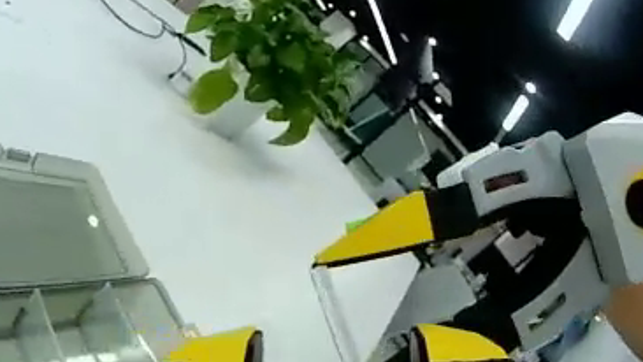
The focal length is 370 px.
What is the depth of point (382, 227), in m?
0.140
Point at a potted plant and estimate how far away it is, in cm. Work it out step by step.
Pixel: (273, 50)
Endpoints: (190, 98), (330, 44)
Span in pixels = √((330 − 190)² + (98 − 44)²) = 150 px
Real span ≈ 27.1 cm
Depth = focal length × real span ÷ span in pixels = 370 × 27.1 ÷ 150 = 66.8 cm
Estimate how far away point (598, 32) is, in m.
2.440
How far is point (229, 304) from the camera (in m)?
0.365
